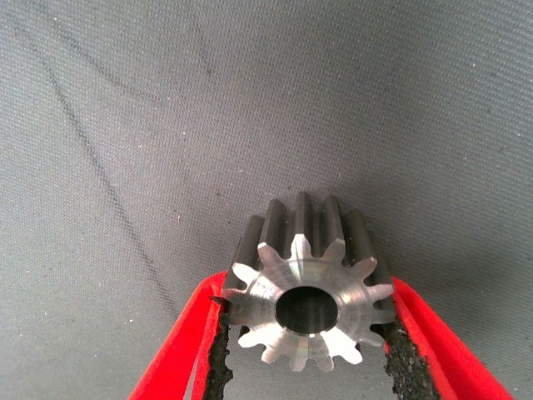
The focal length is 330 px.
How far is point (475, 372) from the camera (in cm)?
6.0
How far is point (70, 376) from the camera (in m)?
0.144
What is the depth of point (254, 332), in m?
0.080
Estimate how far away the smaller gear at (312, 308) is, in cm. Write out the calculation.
True size ≈ 4.5 cm
Opposite edges: (283, 206), (330, 370)
Apparent size = √((330 − 283)² + (370 − 206)²) = 171 px
Depth = focal length × true size / apparent size = 330 × 4.5 / 171 = 8.7 cm
